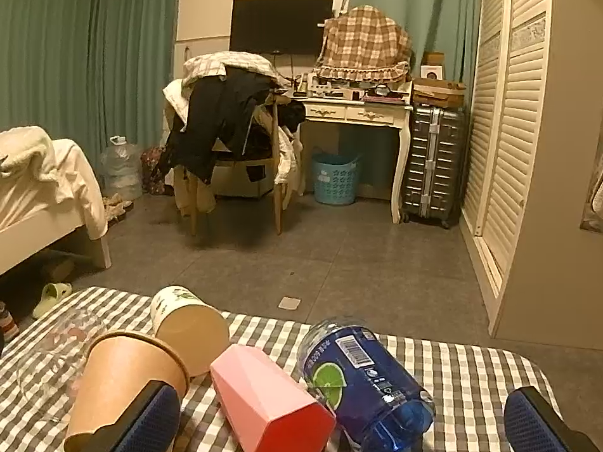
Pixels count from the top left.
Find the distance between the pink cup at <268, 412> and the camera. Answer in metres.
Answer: 0.227 metres.
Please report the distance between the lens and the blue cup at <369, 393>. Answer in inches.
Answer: About 9.8 inches from the camera.
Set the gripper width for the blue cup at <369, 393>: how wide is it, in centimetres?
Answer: 5.9 centimetres wide.
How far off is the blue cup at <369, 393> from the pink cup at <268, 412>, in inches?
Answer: 2.7 inches
